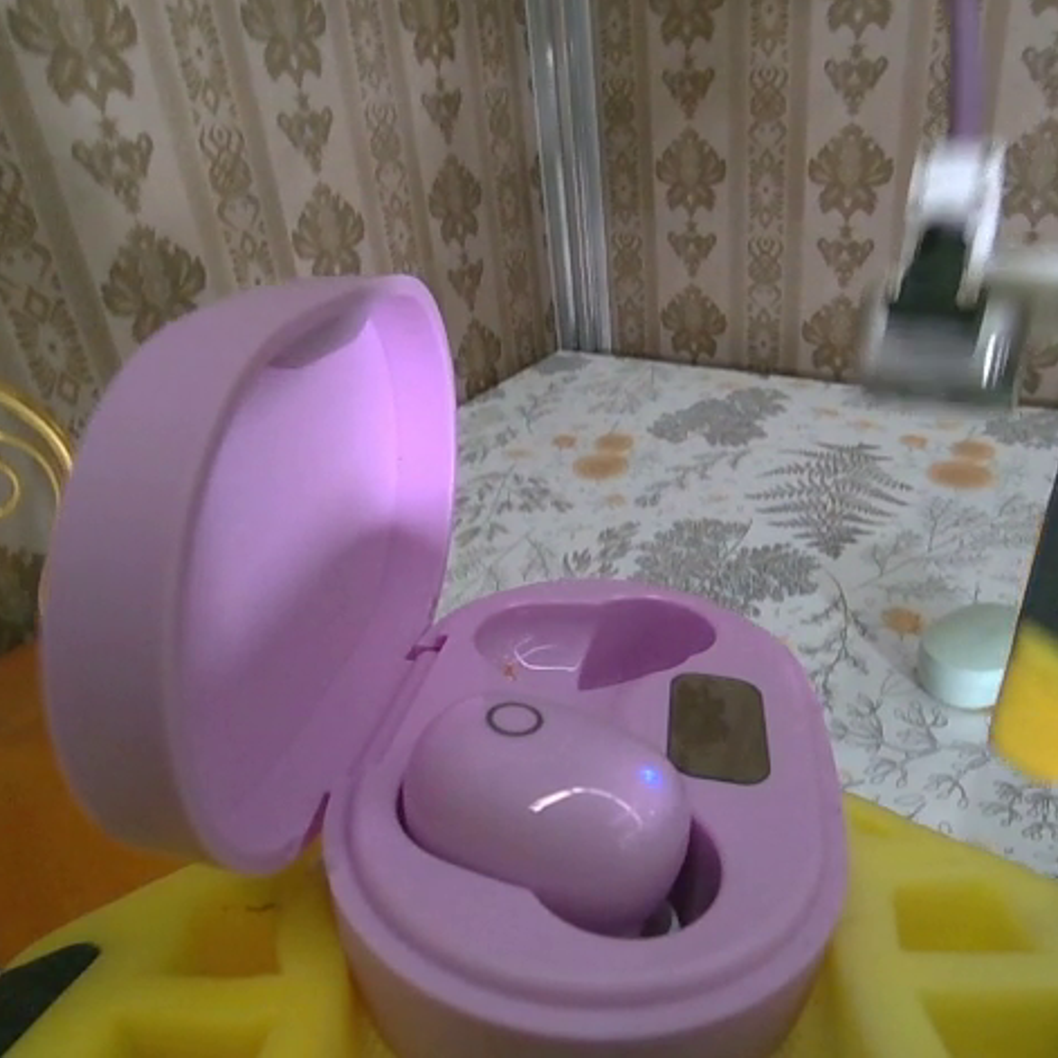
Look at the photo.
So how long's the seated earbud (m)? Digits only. 0.020
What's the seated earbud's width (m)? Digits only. 0.013
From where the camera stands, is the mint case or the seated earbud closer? seated earbud
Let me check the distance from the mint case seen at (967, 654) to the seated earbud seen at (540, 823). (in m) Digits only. 0.357
